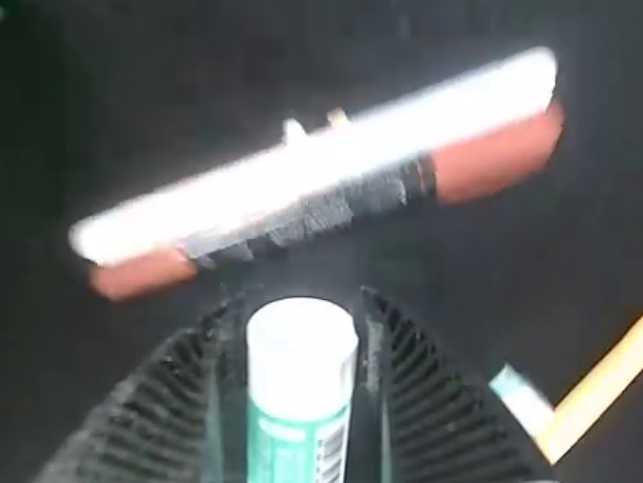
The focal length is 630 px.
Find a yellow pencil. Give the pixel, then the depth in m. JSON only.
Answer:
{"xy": [619, 366], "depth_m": 0.195}

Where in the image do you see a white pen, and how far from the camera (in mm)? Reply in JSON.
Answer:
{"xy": [328, 155], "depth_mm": 183}

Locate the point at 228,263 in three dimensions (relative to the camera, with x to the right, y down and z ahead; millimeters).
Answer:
(-27, 6, 187)

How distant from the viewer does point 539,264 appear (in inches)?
7.63

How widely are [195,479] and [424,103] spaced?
0.128 meters

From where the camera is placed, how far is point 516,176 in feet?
0.613

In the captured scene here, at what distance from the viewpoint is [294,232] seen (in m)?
0.187

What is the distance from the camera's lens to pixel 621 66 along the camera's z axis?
0.604 feet

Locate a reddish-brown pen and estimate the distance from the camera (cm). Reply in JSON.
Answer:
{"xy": [494, 161], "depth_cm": 18.4}

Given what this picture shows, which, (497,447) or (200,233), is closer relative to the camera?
(497,447)

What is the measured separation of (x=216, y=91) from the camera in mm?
180

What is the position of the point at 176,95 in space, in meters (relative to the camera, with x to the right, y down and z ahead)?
(-0.040, -0.041, 0.180)

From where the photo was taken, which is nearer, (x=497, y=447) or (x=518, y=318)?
(x=497, y=447)

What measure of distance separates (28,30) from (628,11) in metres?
0.169

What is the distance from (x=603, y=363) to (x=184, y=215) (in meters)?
0.139

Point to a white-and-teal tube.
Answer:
[296,450]

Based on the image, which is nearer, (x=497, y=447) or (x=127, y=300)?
(x=497, y=447)

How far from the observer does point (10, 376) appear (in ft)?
0.617

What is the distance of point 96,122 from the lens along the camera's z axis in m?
0.180

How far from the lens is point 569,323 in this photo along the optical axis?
0.197 m

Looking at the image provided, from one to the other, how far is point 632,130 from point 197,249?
136 millimetres
